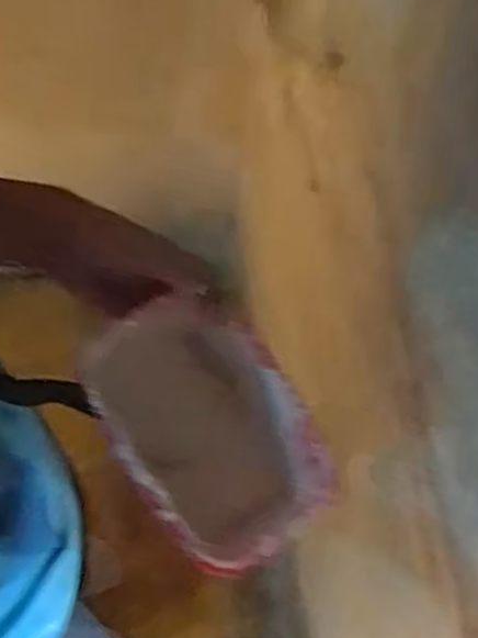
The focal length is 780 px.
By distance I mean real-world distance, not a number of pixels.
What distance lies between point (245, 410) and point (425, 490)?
0.890 ft

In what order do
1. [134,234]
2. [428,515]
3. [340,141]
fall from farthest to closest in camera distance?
[340,141] → [428,515] → [134,234]

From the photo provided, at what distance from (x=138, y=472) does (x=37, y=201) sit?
177 millimetres

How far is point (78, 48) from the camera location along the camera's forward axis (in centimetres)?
104.7

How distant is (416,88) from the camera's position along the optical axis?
0.587 metres

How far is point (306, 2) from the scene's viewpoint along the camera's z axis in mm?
980

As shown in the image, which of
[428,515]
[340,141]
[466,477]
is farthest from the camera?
[340,141]

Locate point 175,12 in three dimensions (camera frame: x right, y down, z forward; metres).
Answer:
(-0.079, -0.370, 1.019)

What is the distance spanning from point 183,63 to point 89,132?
0.542 feet

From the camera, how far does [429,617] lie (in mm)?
715

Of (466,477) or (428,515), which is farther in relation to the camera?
(428,515)

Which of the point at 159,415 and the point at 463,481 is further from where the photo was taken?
the point at 463,481

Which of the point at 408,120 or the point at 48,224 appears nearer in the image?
the point at 48,224

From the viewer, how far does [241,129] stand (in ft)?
3.693

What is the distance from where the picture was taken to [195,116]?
1.120m

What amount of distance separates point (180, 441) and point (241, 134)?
0.715 meters

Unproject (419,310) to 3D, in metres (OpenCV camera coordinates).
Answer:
(0.142, -0.004, 0.627)

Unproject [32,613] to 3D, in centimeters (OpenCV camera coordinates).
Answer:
(-15.2, 21.6, 54.2)

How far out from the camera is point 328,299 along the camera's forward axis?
1084 mm

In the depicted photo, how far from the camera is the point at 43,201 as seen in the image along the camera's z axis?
47.7 centimetres

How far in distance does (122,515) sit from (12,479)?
2.570 feet

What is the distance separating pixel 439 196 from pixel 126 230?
0.810ft

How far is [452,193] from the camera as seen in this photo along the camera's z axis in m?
0.565
